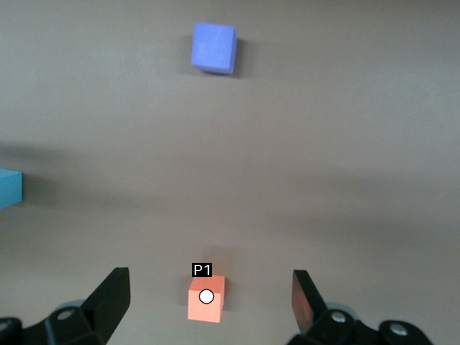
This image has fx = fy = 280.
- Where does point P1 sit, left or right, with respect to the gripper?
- Left!
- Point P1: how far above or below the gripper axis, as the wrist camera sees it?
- Shift 21 cm down to line up.
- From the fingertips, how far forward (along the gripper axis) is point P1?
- Close to 33 cm.
